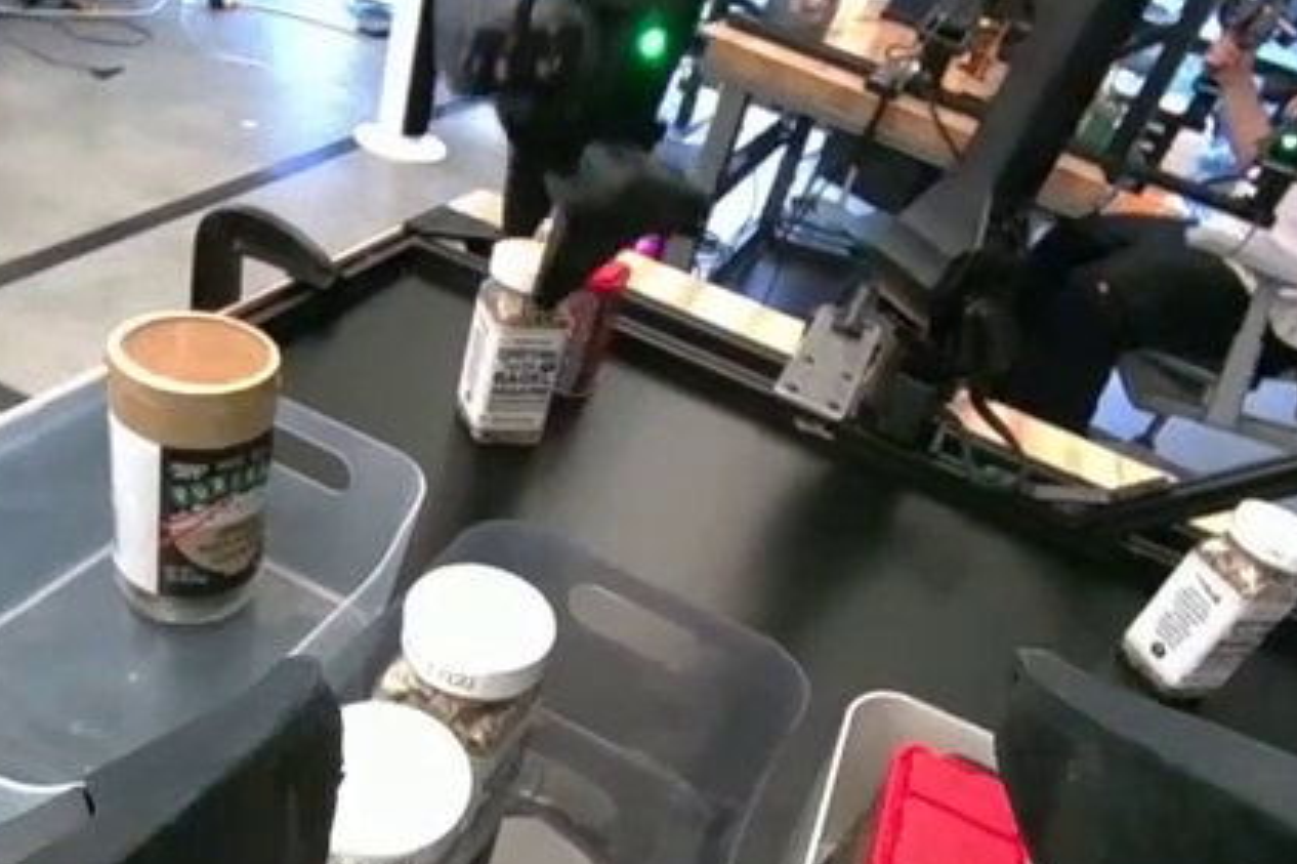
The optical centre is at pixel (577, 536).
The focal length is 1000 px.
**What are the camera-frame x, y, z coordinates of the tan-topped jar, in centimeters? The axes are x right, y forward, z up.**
[-14.1, 36.3, 2.8]

